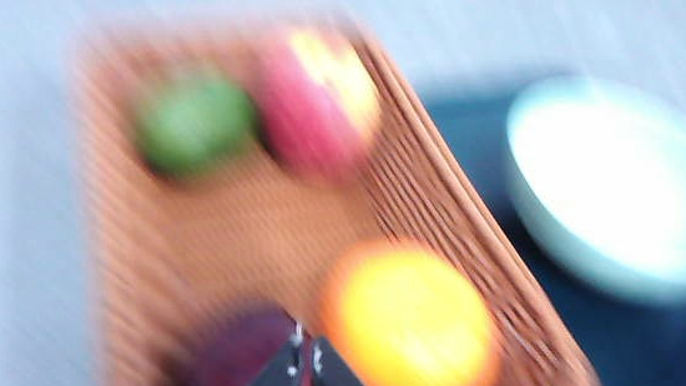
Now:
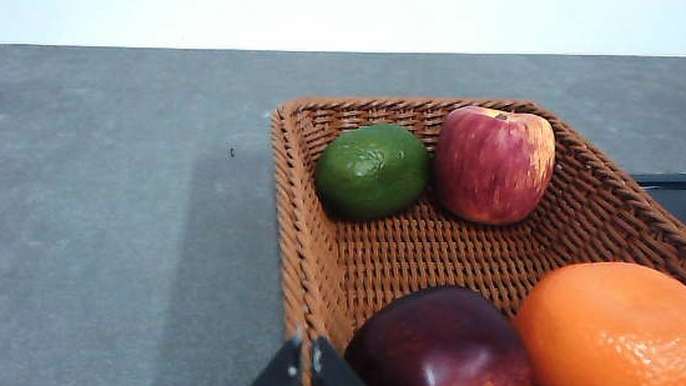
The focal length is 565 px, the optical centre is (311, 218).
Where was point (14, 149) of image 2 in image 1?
out of view
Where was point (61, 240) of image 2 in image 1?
out of view
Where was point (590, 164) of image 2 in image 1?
[410, 123]
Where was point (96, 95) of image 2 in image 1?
out of view
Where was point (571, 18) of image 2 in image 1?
out of view
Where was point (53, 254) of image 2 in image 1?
out of view
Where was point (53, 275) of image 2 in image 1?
out of view
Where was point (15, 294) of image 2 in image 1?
out of view
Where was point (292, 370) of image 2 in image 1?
on the gripper
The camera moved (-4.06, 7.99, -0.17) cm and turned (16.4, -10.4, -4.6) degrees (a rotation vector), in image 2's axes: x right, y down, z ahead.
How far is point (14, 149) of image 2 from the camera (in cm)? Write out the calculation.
In image 1: out of view, so can't triangulate
Estimated depth ≈ 45.5 cm
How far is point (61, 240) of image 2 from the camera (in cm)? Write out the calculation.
In image 1: out of view, so can't triangulate
Estimated depth ≈ 35.5 cm
